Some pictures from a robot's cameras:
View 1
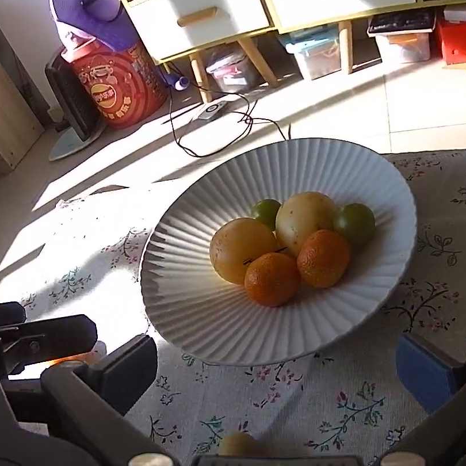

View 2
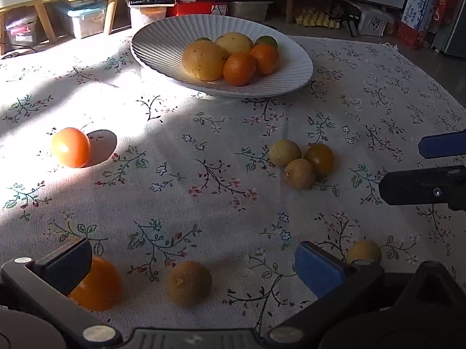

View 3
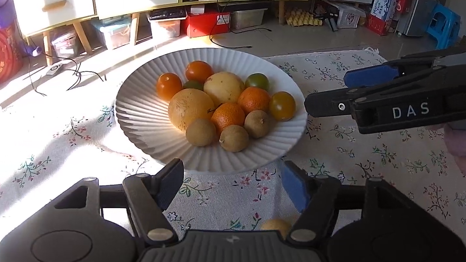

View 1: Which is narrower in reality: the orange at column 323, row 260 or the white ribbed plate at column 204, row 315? orange
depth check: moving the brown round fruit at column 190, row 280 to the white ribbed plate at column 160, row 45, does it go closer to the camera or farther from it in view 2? farther
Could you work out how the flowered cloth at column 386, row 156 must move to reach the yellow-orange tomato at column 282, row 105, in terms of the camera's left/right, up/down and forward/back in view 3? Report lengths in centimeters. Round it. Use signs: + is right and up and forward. -14, +6, -2
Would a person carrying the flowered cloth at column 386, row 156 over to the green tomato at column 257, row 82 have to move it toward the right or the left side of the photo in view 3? left
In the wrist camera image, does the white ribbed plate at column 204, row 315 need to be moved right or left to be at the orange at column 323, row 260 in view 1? right
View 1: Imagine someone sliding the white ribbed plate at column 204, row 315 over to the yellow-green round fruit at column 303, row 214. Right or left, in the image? right
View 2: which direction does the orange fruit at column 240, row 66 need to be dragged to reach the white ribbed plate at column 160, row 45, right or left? left
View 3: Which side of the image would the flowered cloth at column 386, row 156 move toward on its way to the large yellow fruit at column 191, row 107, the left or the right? left
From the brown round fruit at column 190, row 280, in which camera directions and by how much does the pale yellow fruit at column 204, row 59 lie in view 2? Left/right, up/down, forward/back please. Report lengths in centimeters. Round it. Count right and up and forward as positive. +1, +17, +15
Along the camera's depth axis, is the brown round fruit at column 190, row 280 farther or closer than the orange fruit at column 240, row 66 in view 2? closer
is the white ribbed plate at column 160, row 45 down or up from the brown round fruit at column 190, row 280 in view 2 up
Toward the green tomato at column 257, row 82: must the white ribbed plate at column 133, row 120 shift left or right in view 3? right
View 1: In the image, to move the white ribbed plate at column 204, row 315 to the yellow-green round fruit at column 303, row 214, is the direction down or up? up
